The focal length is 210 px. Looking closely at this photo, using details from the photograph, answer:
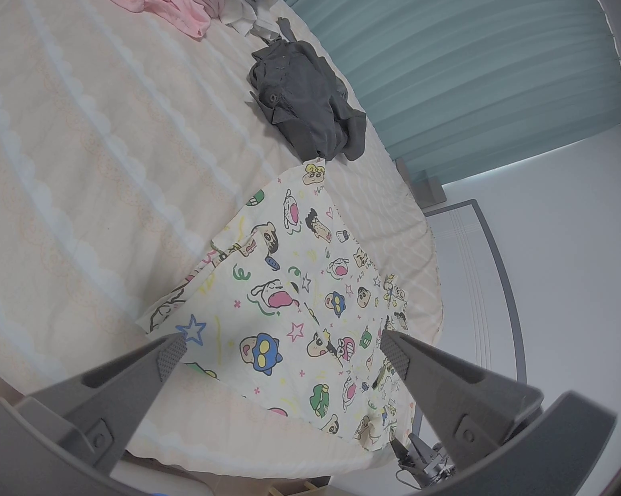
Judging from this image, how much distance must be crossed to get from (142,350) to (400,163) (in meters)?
1.797

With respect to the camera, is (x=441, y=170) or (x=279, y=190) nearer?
(x=279, y=190)

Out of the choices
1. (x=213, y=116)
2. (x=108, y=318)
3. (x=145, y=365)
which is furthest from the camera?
(x=213, y=116)

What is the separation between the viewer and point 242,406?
167mm

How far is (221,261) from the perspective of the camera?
0.173m

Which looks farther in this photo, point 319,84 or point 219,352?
point 319,84

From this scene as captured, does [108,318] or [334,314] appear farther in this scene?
[334,314]

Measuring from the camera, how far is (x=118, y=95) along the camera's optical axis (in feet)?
0.377

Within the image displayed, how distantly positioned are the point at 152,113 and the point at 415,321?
770mm

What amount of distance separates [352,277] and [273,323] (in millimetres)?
221

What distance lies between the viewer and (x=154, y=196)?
0.469ft

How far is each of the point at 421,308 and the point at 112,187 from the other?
2.557 ft

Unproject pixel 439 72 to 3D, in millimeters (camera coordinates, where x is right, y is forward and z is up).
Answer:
(865, 945, 1081)

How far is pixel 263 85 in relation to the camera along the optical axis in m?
0.238

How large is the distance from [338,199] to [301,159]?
124mm

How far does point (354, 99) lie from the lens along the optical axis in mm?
935

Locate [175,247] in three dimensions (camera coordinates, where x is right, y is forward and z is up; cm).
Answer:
(-11.4, 15.3, -0.1)

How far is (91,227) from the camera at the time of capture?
99 mm

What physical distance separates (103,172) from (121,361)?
15.3 cm

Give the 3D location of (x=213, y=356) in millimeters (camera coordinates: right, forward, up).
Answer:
(-77, 149, -91)

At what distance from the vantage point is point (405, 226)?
0.811 meters

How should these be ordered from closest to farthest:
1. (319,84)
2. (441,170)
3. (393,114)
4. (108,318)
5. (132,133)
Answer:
(108,318) < (132,133) < (319,84) < (393,114) < (441,170)

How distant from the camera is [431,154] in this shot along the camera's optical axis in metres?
1.410
